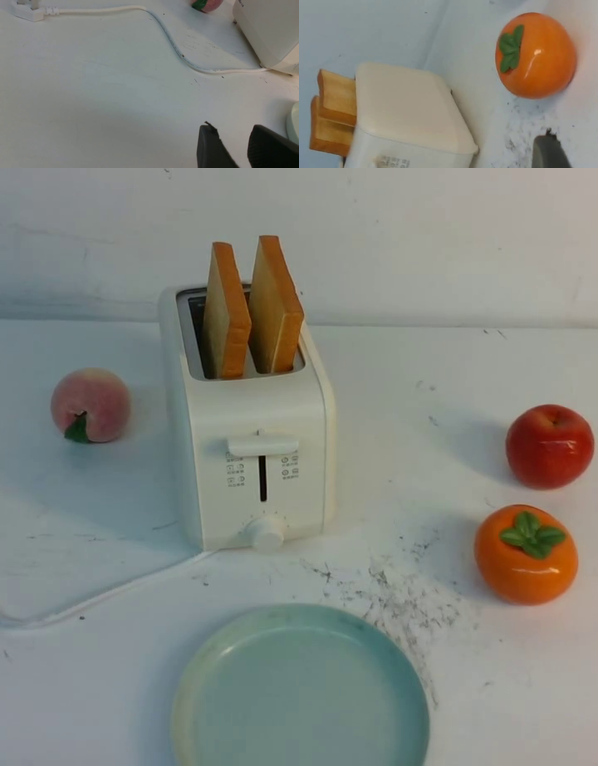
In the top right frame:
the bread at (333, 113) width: 5.0 cm.
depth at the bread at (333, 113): 51.9 cm.
